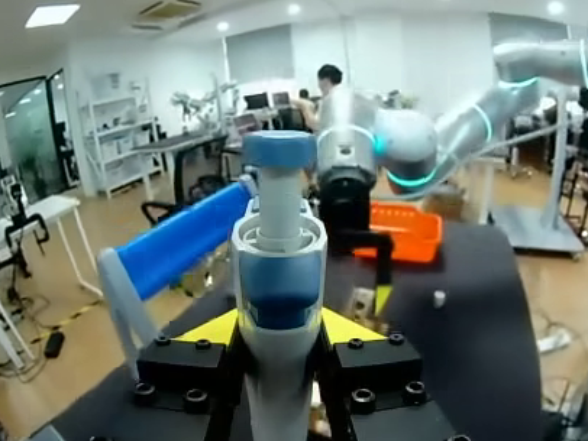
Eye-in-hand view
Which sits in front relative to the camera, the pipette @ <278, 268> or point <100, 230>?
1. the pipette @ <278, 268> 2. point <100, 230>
1.

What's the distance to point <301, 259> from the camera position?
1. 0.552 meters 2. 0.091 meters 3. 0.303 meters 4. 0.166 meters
2.

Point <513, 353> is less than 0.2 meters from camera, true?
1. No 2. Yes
1.

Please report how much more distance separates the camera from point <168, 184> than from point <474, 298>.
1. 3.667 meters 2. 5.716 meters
1.

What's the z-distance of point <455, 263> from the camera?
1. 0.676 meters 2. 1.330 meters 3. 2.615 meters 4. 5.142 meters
1.

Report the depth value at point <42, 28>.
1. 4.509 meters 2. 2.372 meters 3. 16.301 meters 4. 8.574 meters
2.

